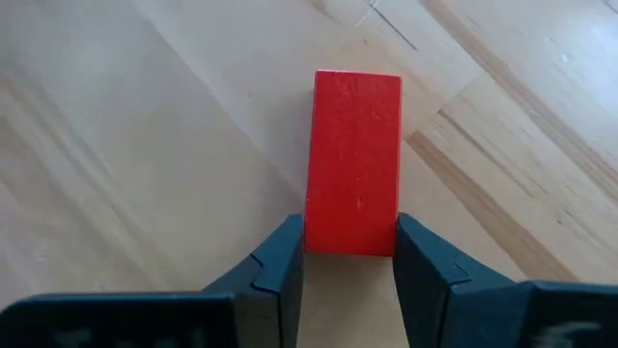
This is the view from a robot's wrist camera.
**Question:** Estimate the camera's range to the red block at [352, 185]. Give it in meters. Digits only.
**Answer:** 0.089

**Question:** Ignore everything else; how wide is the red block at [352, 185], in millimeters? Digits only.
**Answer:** 26

